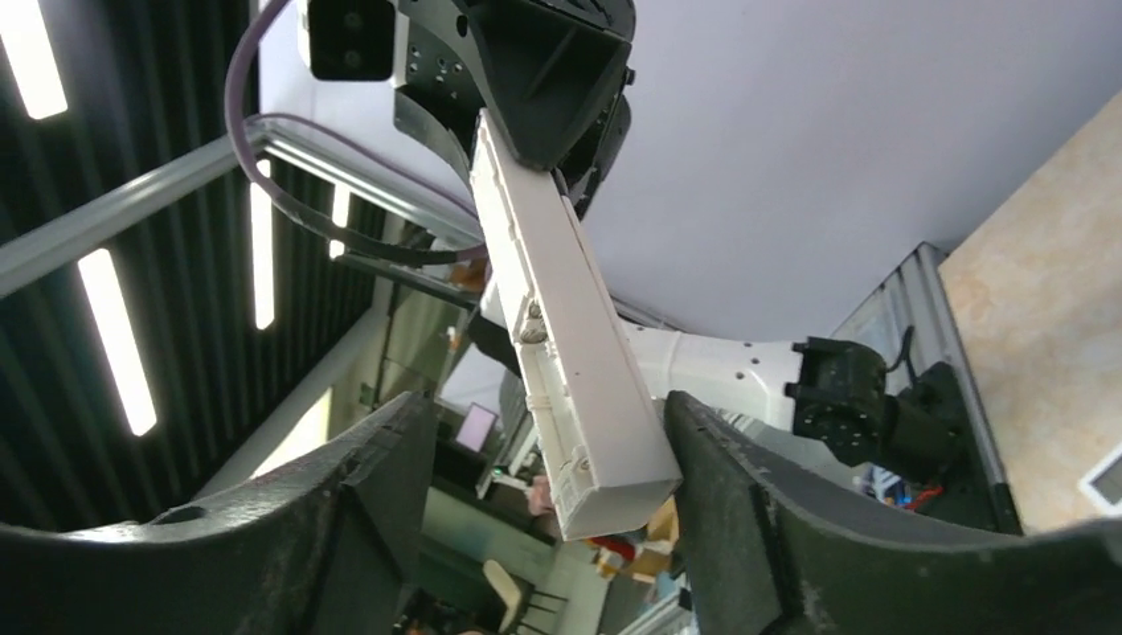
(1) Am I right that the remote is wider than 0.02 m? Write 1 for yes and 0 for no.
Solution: 1
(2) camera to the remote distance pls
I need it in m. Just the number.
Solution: 0.144
